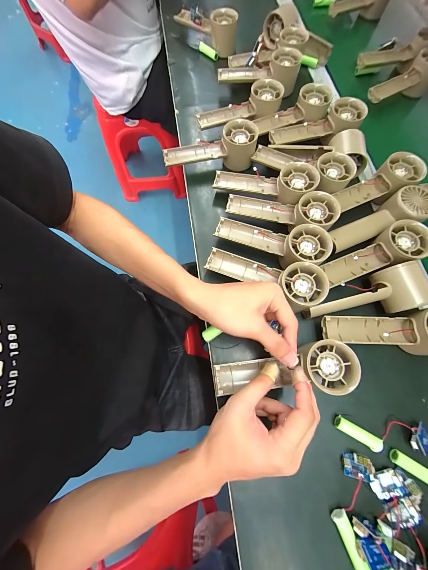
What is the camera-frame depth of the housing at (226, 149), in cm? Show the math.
Edge pixels: (162, 150), (252, 156)
Real size across the view ≈ 15.3 cm
Apparent size = sqrt((252 - 162)^2 + (156 - 150)^2) = 90 px
Focal length ≈ 220 px
Depth = focal length * real size / apparent size = 220 * 15.3 / 90 = 37.4 cm
